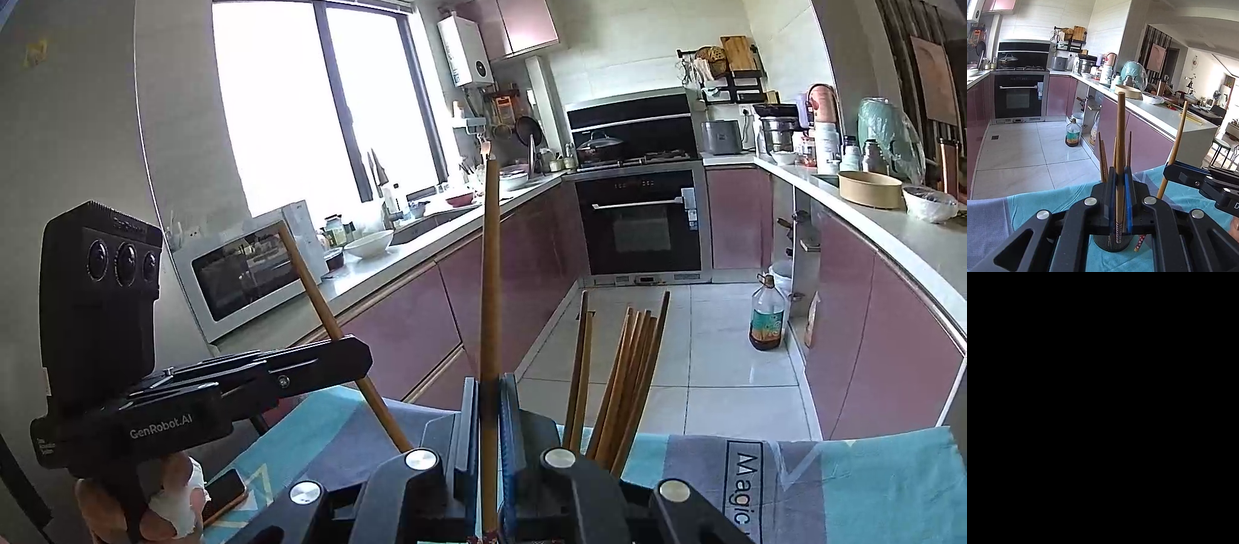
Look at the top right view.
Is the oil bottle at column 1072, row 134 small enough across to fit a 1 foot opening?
Yes

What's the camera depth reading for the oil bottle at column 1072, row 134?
About 5.8 feet

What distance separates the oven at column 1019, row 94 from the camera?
About 5.9 feet

